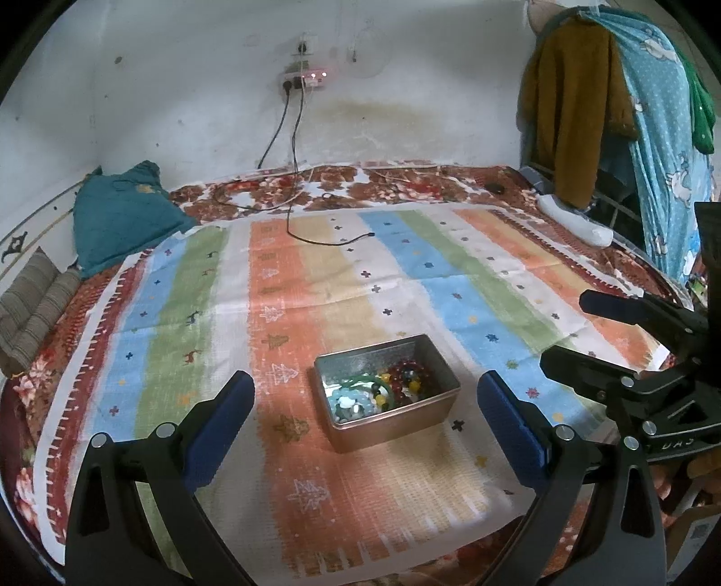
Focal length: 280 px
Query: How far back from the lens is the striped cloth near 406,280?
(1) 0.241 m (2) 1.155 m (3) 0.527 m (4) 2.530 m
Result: 3
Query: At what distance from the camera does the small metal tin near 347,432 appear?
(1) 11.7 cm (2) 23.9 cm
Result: 2
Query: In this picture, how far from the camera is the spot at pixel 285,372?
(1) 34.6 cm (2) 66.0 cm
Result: 1
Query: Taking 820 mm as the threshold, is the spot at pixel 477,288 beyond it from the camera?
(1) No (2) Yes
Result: 1
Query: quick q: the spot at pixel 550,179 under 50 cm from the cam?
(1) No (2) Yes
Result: 1
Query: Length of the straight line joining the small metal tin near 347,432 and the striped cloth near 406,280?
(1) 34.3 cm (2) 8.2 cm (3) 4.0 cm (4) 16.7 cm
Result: 1
